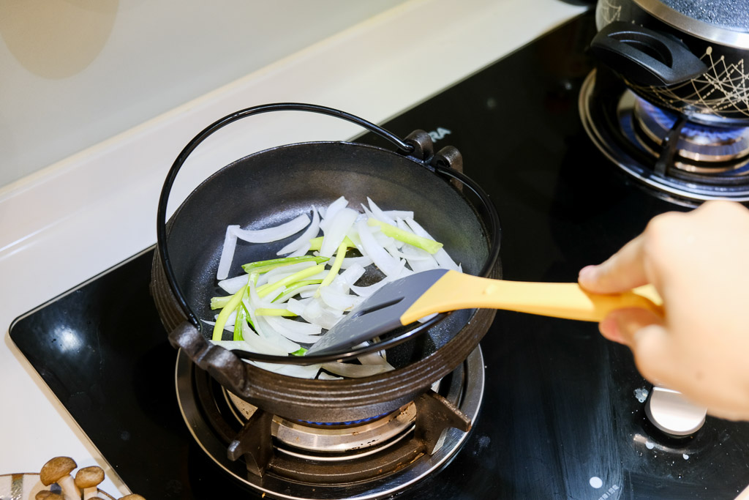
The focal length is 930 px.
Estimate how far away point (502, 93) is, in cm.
96.4
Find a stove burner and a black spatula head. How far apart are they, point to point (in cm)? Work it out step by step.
Stove burner: pixel (331, 431), depth: about 67.5 cm
Black spatula head: pixel (377, 312), depth: about 61.9 cm
Difference across the image: about 9.5 cm
Depth difference = 67.5 - 61.9 = 5.6 cm
Straight-line distance = sqrt(difference across the image^2 + depth difference^2) = sqrt(9.5^2 + 5.6^2) = 11.0 cm
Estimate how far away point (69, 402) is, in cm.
70.0
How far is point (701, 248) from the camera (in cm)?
48.8
